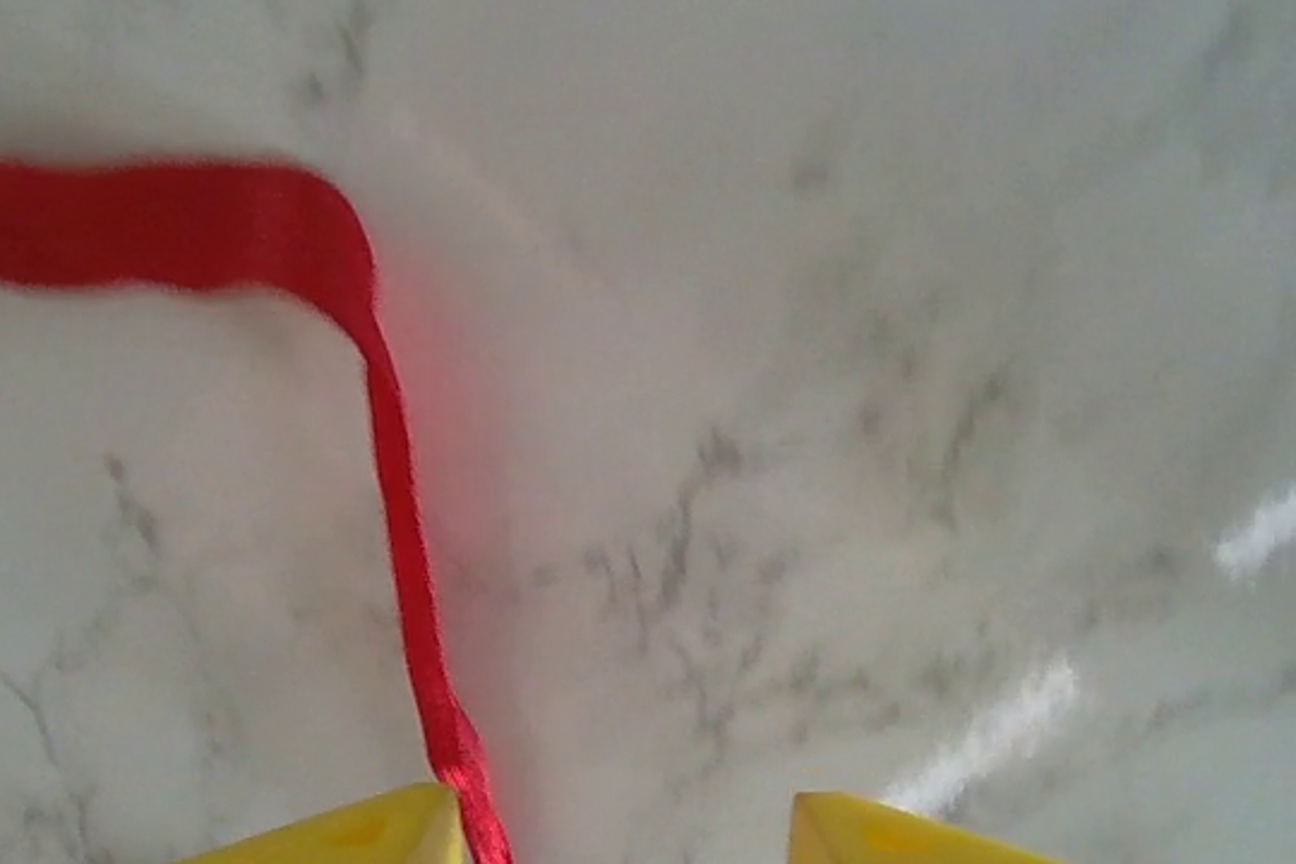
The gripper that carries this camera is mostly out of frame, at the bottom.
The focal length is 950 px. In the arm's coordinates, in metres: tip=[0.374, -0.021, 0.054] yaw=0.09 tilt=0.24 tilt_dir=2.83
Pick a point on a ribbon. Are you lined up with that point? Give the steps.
Ribbon: pixel (198, 226)
Going straight down, the gripper lands at: (697, 629)
Gap right in the image ≈ -0.067 m
Gap up in the image ≈ 0.054 m
Image right, in the arm's axes = (cos(yaw), sin(yaw)) = (cos(0.09), sin(0.09)) = (0.996, 0.090)
Image up, in the arm's axes = (-sin(yaw), cos(yaw)) = (-0.090, 0.996)
Move = gap right × image right + gap up × image up = -0.067 × (0.996, 0.090) + 0.054 × (-0.090, 0.996) = (-0.072, 0.048) m
Goal = tip + move = (0.374, -0.021) + (-0.072, 0.048) = (0.302, 0.027) m
Distance to move = √((-0.072)² + 0.048²) = 0.087 m
Lined up (within 0.02 m)? 0.087 ≥ 0.02, so no
